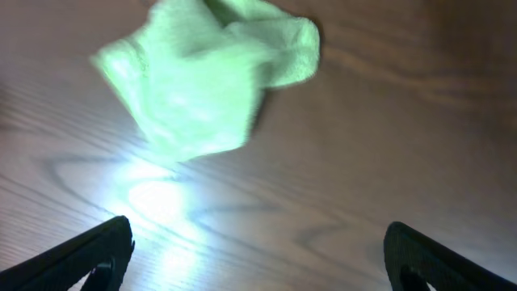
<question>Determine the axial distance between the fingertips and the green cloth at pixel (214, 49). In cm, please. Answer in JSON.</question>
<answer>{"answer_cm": 21.7}</answer>
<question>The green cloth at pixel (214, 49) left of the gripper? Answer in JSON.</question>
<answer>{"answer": true}</answer>
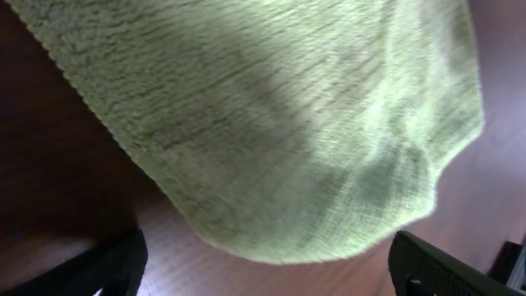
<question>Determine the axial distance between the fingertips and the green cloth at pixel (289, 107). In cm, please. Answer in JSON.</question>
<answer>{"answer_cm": 5.8}</answer>
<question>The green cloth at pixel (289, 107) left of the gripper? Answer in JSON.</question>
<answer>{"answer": false}</answer>
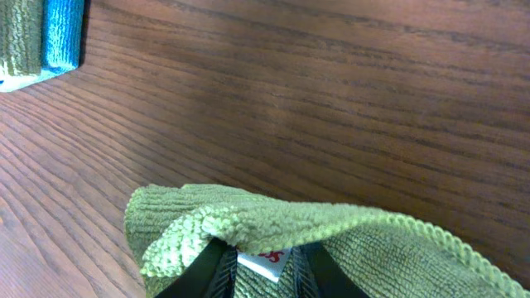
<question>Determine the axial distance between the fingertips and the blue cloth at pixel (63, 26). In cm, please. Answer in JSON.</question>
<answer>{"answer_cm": 12.4}</answer>
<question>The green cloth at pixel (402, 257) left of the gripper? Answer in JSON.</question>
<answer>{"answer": false}</answer>
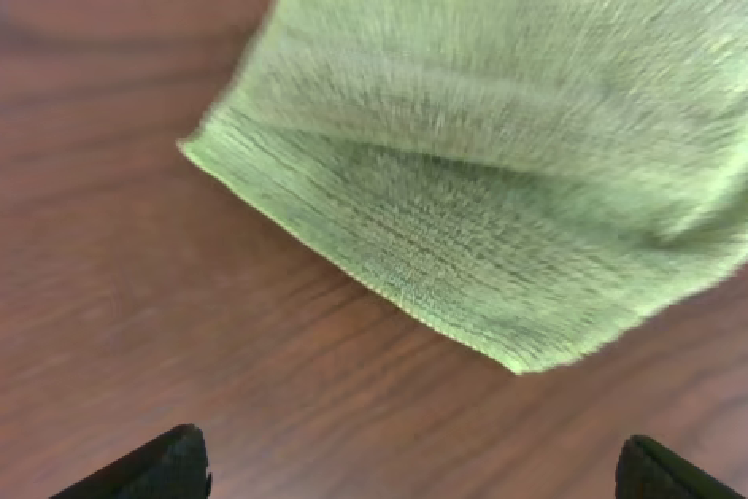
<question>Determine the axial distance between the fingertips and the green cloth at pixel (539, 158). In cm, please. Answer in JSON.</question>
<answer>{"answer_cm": 9.7}</answer>
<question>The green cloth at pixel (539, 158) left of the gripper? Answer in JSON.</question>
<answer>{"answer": false}</answer>
